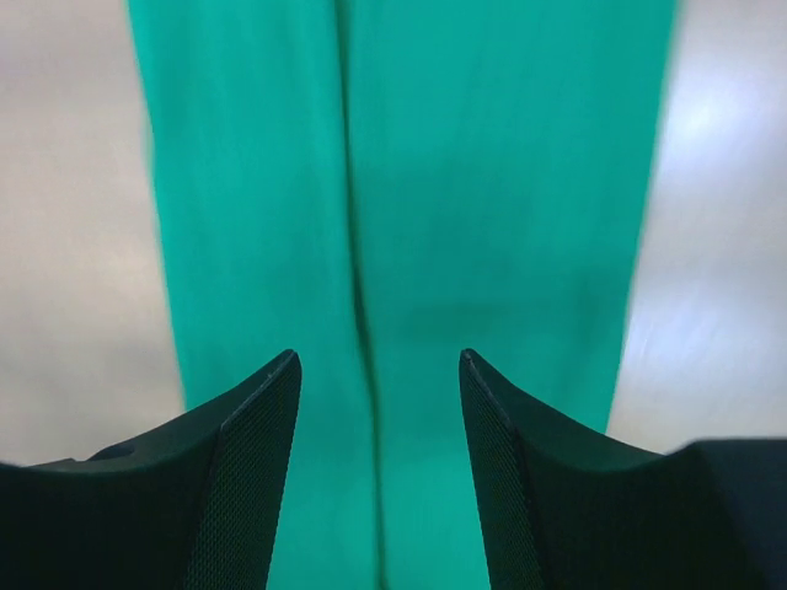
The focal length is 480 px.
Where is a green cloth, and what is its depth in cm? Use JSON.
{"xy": [435, 159], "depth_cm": 19.0}
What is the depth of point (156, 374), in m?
0.259
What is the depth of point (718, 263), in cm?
17.6
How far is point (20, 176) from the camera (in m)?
0.249
